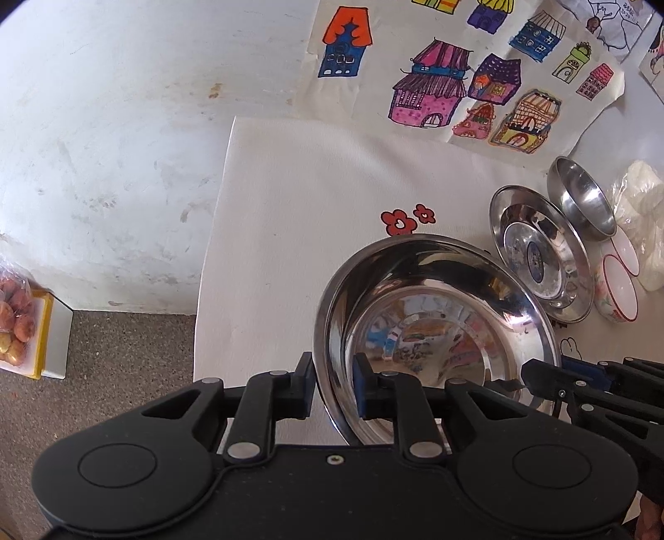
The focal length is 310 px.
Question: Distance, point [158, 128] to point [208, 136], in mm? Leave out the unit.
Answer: 59

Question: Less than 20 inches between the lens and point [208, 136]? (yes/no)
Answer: Yes.

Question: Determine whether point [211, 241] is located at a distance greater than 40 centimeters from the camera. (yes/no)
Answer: No.

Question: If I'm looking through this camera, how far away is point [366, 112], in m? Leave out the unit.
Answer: 0.285

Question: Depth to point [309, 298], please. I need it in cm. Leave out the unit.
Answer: 20.6

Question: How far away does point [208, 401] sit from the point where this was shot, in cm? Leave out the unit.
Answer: 7.8

